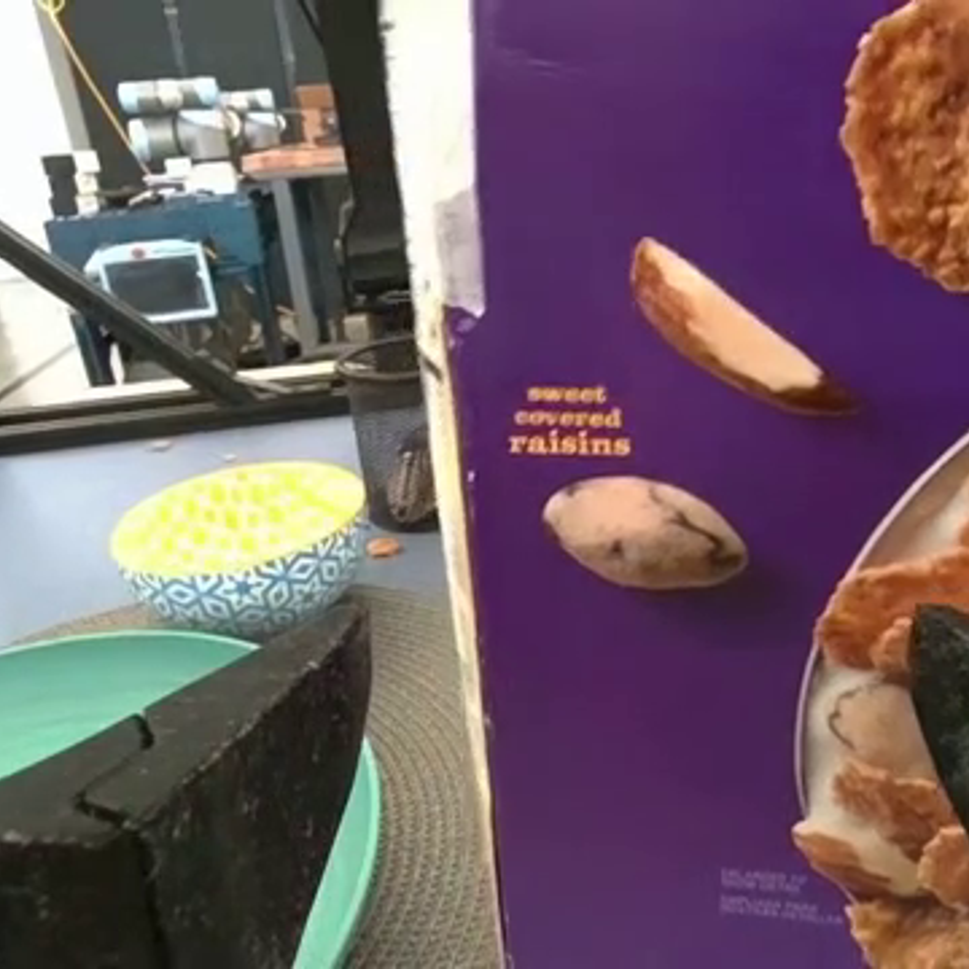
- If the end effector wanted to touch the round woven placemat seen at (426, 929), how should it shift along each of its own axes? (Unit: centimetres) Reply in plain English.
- It needs 4.9 centimetres left, 15.8 centimetres down and 9.9 centimetres forward.
